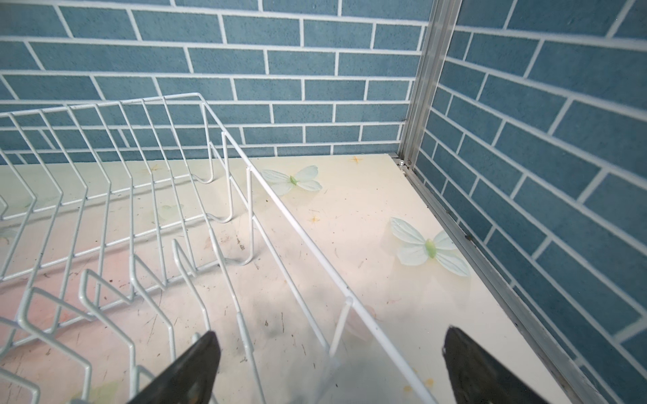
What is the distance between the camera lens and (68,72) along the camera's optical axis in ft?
1.195

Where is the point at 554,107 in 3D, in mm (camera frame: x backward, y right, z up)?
(-249, 246, 107)

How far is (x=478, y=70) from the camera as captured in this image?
34.5 centimetres

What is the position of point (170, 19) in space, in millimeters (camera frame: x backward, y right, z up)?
(-347, -241, 275)

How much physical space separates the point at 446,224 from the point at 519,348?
193 millimetres

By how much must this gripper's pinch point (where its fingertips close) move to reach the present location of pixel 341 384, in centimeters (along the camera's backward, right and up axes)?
(-8.9, 1.1, -8.0)

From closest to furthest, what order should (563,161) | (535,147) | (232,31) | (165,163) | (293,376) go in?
(293,376)
(563,161)
(535,147)
(232,31)
(165,163)

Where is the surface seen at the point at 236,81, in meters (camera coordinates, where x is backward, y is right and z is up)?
(-0.410, -0.166, 0.220)

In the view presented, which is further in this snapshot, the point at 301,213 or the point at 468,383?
the point at 301,213

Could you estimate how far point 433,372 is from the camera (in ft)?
0.635

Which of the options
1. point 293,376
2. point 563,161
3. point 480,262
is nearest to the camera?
point 293,376

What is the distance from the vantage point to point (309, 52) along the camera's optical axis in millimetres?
404

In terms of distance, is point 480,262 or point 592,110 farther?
point 480,262

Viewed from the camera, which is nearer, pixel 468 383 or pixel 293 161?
pixel 468 383

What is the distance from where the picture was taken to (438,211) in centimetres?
40.1

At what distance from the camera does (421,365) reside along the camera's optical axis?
0.647ft

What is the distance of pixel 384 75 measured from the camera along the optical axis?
1.470 feet

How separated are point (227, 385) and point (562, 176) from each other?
0.375 meters

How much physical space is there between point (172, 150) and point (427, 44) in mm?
532

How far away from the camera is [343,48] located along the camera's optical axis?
16.11 inches

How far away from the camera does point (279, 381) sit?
18.2 centimetres

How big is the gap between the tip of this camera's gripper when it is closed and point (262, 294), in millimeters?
162

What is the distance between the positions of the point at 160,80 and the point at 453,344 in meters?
0.522

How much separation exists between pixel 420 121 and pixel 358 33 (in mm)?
201

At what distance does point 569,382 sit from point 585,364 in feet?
0.115

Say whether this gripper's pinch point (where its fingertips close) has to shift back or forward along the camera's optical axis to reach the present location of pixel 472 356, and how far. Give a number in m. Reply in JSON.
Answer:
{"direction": "back", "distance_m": 0.020}

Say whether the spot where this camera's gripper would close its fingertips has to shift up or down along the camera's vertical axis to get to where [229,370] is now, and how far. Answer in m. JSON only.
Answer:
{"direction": "down", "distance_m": 0.071}
